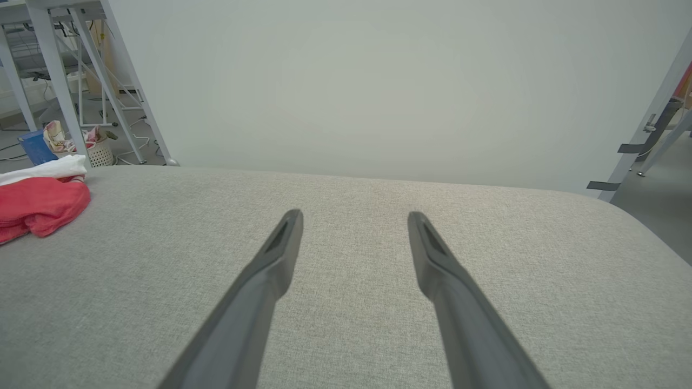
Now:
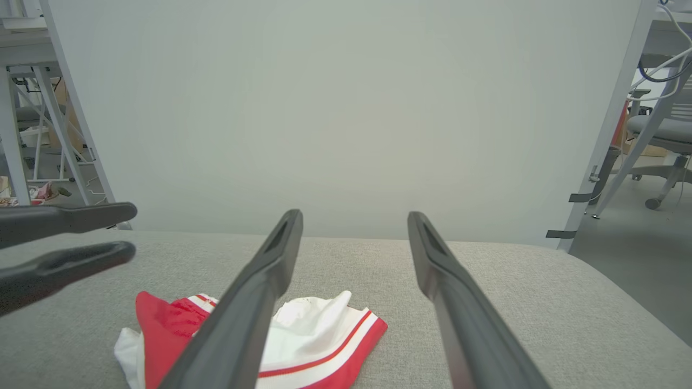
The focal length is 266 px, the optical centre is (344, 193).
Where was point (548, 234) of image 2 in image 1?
[589, 185]
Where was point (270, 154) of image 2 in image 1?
[310, 96]
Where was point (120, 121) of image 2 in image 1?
[164, 62]
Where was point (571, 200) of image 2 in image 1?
[620, 150]
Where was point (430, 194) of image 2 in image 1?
[471, 140]
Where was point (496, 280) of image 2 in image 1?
[534, 221]
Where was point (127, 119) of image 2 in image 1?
[171, 61]
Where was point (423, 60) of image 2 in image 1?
out of view
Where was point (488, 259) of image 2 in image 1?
[527, 202]
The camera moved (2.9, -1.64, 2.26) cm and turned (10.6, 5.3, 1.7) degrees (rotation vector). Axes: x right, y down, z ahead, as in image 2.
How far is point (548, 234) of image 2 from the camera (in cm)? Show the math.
In image 1: (589, 185)
Lens distortion: too large to triangulate
Depth by eye ≈ 60.8 cm
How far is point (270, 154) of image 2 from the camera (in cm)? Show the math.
In image 1: (310, 96)
Lens distortion: small
With the camera's turn undone = (310, 96) rotated by (-10.6, -5.3, -1.7) degrees = (285, 149)
Parallax in x = 285 - 270 = 15 px
Pixels from centre = 285 - 344 = -59 px
Depth = (focal length · move right - pixels from centre · move ahead) / parallax = (266 · 2.9 - (-59) · 2.26) / 15 = (771.4 - (-133.34)) / 15 = 904.74 / 15 = 60.3 cm
